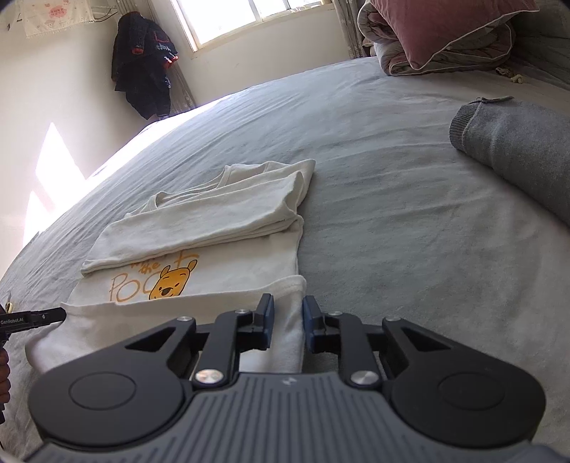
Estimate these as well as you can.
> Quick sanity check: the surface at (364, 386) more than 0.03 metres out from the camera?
yep
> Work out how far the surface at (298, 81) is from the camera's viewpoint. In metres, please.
0.940 metres
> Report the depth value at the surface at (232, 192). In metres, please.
0.315 metres
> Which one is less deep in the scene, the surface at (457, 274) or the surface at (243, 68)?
the surface at (457, 274)
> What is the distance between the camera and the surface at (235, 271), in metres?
0.222 metres
